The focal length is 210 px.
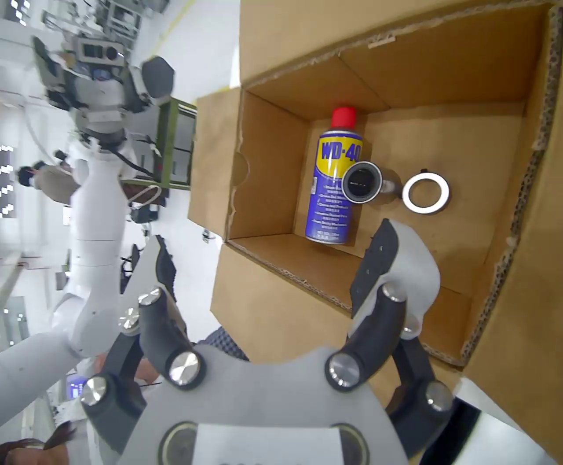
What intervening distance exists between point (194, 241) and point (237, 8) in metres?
2.18

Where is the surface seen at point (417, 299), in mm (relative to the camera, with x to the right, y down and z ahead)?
(54, 28, 73)

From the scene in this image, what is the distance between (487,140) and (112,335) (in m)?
0.63

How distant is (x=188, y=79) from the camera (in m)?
2.48

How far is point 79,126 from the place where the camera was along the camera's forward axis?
26.6 centimetres

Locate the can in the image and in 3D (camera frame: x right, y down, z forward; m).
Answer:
(334,184), at (0.086, -0.054, 0.289)

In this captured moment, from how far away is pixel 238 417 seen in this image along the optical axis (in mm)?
47

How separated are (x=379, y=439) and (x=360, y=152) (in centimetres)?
31.1

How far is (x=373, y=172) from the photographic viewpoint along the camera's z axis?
0.796 feet

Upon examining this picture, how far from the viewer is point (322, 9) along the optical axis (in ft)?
0.58

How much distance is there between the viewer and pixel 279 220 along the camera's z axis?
39.7 cm

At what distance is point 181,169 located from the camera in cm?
194.3

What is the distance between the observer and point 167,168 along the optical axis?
5.617ft

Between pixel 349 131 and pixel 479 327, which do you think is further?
pixel 349 131

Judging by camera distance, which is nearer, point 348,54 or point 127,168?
point 348,54

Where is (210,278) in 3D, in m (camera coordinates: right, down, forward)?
(-0.545, 0.497, 1.870)

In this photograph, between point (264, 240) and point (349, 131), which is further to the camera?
point (264, 240)

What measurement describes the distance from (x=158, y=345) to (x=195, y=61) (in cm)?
309.3
